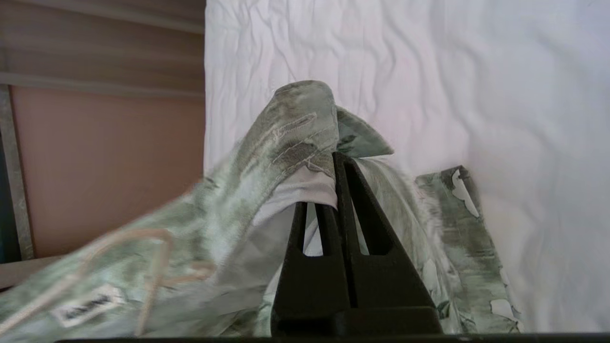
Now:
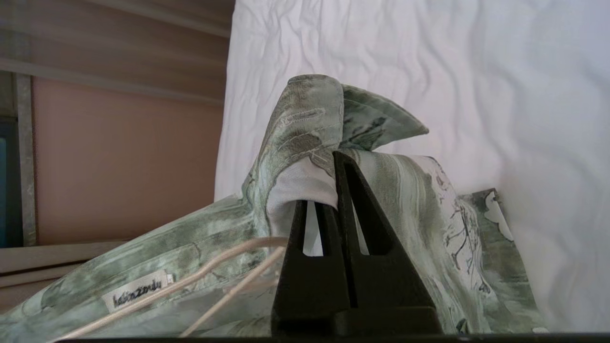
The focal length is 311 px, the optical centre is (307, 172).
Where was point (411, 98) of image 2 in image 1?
[380, 80]
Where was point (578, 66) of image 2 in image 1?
[533, 33]
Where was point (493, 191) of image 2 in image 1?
[458, 169]
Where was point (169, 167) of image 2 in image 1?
[161, 170]
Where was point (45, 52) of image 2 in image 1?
[20, 63]
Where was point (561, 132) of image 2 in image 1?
[521, 102]
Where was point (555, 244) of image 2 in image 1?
[522, 214]
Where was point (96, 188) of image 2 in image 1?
[89, 197]
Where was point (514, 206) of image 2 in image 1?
[483, 180]
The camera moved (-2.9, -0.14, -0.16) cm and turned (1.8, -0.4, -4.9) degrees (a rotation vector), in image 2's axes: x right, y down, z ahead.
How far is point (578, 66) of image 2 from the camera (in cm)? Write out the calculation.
In image 1: (533, 33)
Lens distortion: small
Corrected for the turn = (533, 33) rotated by (-1.8, 0.4, 4.9) degrees = (544, 63)
Shift in x = 544 - 578 = -34 px
Pixels from centre = 544 - 307 = 237 px
Depth = (focal length * move right - pixels from centre * move ahead) / shift = (311 * (-2.9) - 237 * (-0.16)) / (-34) = (-901.9 - (-37.92)) / (-34) = -863.98 / (-34) = 25.4 cm
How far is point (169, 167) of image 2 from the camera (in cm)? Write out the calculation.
In image 1: (161, 170)
Lens distortion: small
Corrected for the turn = (161, 170) rotated by (-1.8, 0.4, 4.9) degrees = (164, 167)
Shift in x = 164 - 169 = -5 px, too small to triangulate
Estimated depth ≈ 161.9 cm
